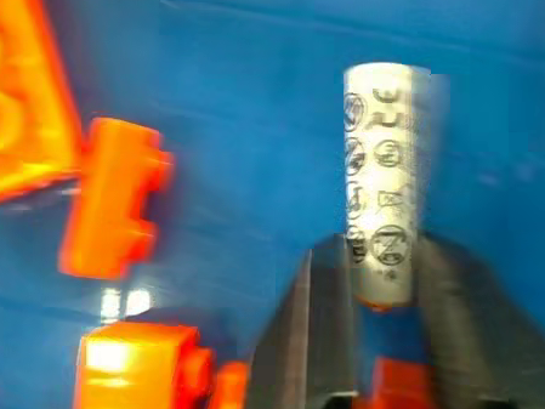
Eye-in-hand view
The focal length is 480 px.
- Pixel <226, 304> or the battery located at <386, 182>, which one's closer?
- the battery located at <386, 182>
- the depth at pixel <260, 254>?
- around 11.3 cm
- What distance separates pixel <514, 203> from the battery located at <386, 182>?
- around 3.6 cm
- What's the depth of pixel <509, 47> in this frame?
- around 10.8 cm
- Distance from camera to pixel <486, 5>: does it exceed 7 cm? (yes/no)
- yes
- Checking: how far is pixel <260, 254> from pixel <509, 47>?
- around 7.6 cm
